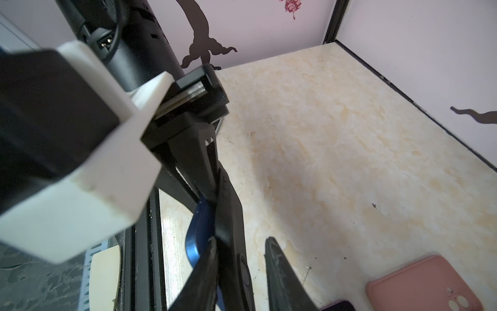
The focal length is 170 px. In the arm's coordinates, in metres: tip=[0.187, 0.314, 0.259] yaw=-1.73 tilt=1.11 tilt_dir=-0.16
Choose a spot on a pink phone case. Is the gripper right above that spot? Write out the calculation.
Pink phone case: at (427, 286)
Going straight down, the gripper lands at: (239, 248)
Gap right in the picture ≈ 0.292 m
Gap up in the picture ≈ -0.020 m
Picture right, in the arm's axes = (cos(yaw), sin(yaw)) = (cos(-1.73), sin(-1.73)) = (-0.159, -0.987)
Picture up, in the arm's axes = (-sin(yaw), cos(yaw)) = (0.987, -0.159)
Move = gap right × picture right + gap up × picture up = 0.292 × (-0.159, -0.987) + (-0.020) × (0.987, -0.159) = (-0.066, -0.285) m
Target = tip + move = (0.187, 0.314) + (-0.066, -0.285) = (0.121, 0.029) m
Length of the move = √((-0.066)² + (-0.285)²) = 0.293 m
Lined up (within 0.02 m)? 0.293 ≥ 0.02, so no
